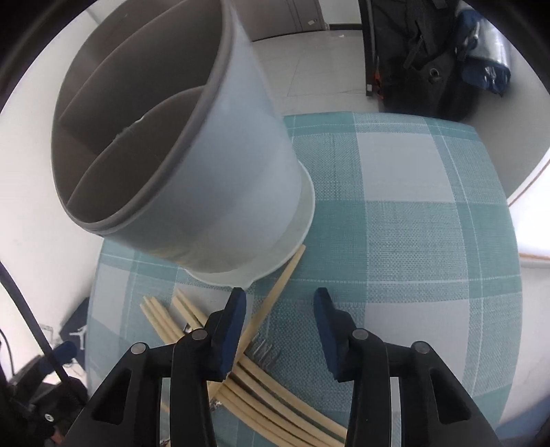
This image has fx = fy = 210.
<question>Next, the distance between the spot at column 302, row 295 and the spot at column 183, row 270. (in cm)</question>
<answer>around 9 cm</answer>
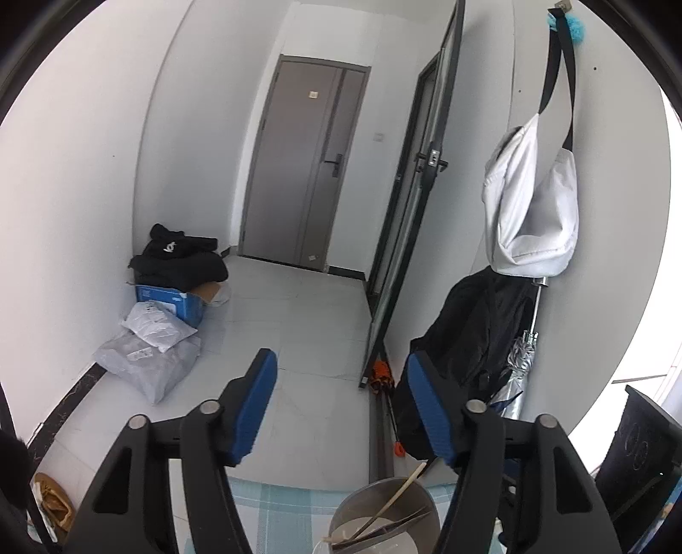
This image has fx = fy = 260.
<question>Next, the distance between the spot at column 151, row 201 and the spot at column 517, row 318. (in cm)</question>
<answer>around 144 cm</answer>
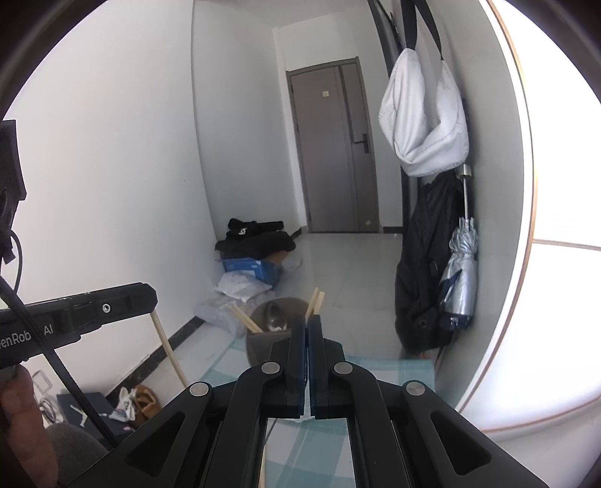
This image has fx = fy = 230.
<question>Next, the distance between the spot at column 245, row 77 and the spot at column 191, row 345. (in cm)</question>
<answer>around 212 cm</answer>
